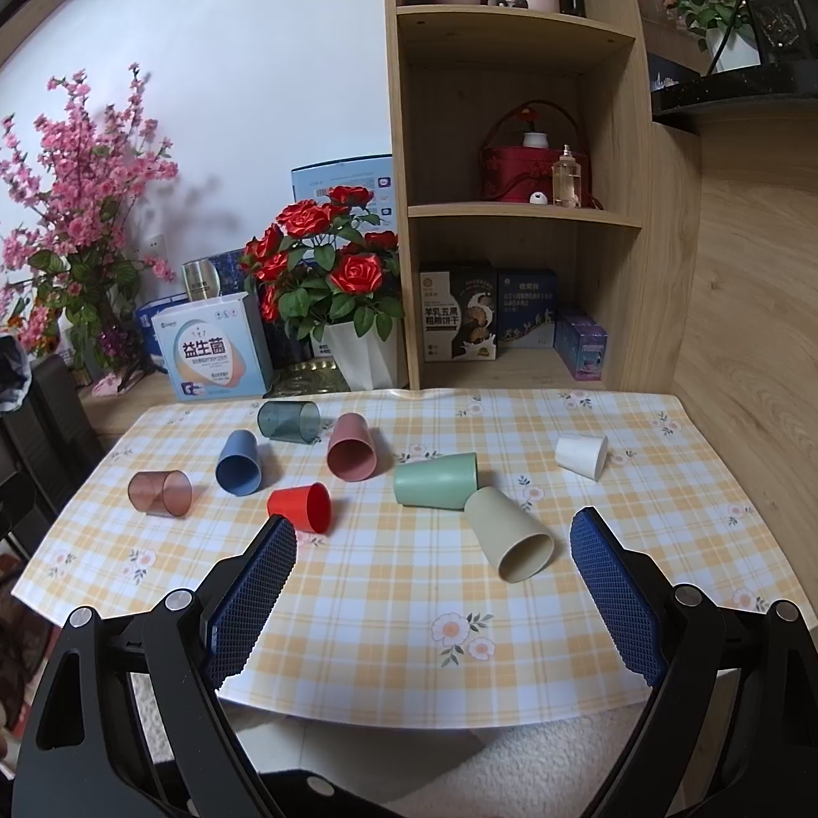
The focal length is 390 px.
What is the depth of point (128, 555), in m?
0.422
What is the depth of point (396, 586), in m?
0.408
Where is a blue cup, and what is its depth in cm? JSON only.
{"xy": [240, 463], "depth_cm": 56.3}
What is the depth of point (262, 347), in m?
0.837
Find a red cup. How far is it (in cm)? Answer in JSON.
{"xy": [300, 507], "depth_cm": 44.3}
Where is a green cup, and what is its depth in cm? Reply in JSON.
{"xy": [437, 482], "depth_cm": 47.6}
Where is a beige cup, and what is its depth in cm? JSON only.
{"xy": [509, 534], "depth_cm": 38.3}
